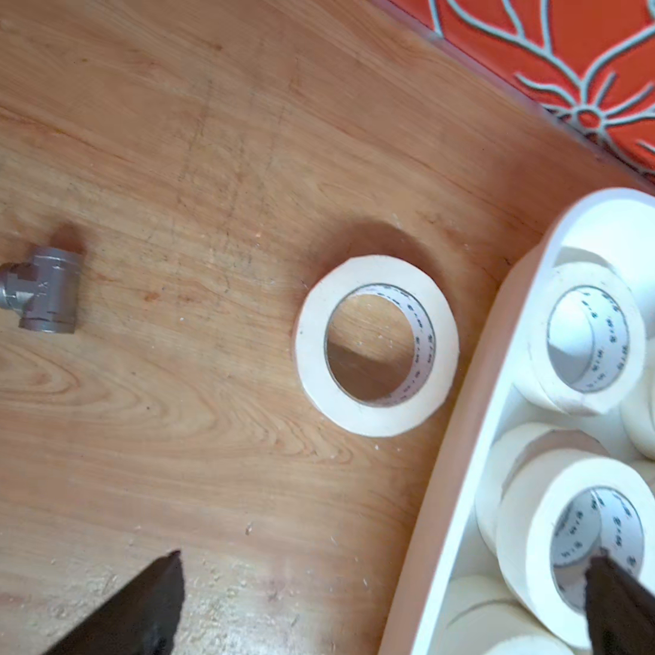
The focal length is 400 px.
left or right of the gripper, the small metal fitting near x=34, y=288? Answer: left
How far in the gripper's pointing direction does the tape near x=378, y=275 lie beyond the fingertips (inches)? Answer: 8.1
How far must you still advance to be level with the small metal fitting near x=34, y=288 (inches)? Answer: 6.2
